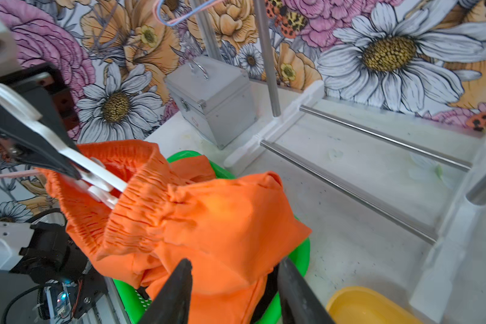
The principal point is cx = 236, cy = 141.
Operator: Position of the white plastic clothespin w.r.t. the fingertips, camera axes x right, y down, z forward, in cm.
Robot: (-17.4, -9.1, 5.6)
